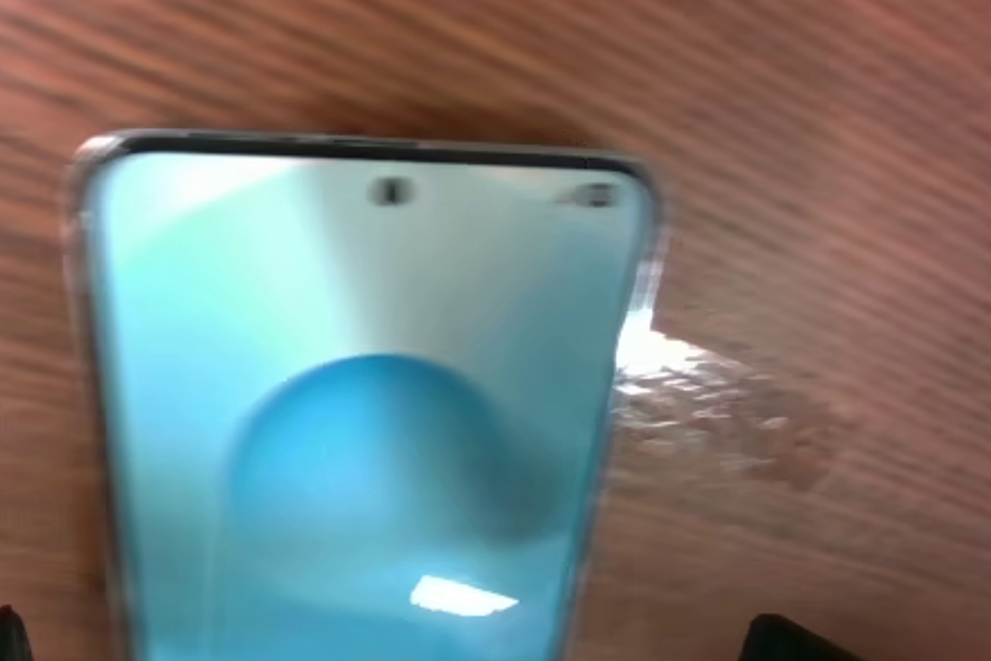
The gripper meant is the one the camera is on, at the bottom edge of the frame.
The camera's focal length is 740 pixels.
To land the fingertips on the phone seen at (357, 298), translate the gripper 0 cm left, 4 cm up and 2 cm forward.
